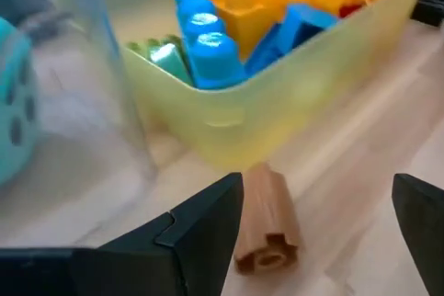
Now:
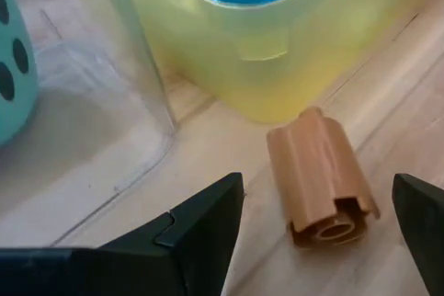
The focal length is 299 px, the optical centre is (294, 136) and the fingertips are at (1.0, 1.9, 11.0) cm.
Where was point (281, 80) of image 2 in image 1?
[240, 140]
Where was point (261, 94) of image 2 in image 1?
[224, 149]
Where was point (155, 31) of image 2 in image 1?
[144, 94]
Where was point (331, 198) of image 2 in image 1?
[265, 233]
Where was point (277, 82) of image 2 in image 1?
[237, 141]
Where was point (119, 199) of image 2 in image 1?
[100, 232]
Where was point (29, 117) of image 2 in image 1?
[29, 159]
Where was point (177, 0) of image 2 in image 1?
[163, 79]
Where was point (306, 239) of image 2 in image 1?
[247, 266]
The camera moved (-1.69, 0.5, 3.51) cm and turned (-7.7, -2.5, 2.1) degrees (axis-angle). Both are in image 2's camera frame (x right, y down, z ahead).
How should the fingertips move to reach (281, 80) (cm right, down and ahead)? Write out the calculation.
In image 1: (240, 140)
Lens distortion: small
Corrected for the turn = (240, 140) rotated by (7.7, 2.5, -2.1) degrees = (253, 102)
Shift in x = 253 − 281 = -28 px
Pixels from centre = 253 − 294 = -41 px
Depth = (focal length × move right − pixels from centre × move ahead) / shift = (299 × (-1.69) − (-41) × 3.51) / (-28) = (-505.31 − (-143.91)) / (-28) = -361.4 / (-28) = 12.9 cm
Right of the camera = (x − centre x) × depth / focal length = (281 − 294) × 12.9 / 299 = -0.6 cm
Down from the camera = (y − centre y) × depth / focal length = (80 − 136) × 12.9 / 299 = -2.4 cm
Offset = (right, down, depth) − fingertips = (-0.6, -2.4, 12.9) − (1.0, 1.9, 11.0) = (-1.6, -4.3, 1.9) cm
Would closing now pinch that exact spot? no
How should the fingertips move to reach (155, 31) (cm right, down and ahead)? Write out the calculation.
In image 1: (144, 94)
Lens distortion: small
Corrected for the turn = (144, 94) rotated by (7.7, 2.5, -2.1) degrees = (154, 59)
Shift in y = 59 − 31 = 28 px
Pixels from centre = 59 − 136 = -77 px
Depth = (focal length × move down − pixels from centre × move ahead) / shift = (299 × 0.5 − (-77) × 3.51) / 28 = (149.5 − (-270.27)) / 28 = 419.77 / 28 = 15.0 cm
Right of the camera = (x − centre x) × depth / focal length = (155 − 294) × 15.0 / 299 = -7.0 cm
Down from the camera = (y − centre y) × depth / focal length = (31 − 136) × 15.0 / 299 = -5.3 cm
Offset = (right, down, depth) − fingertips = (-7.0, -5.3, 15.0) − (1.0, 1.9, 11.0) = (-8.0, -7.2, 4.0) cm
Would closing now pinch that exact spot? no
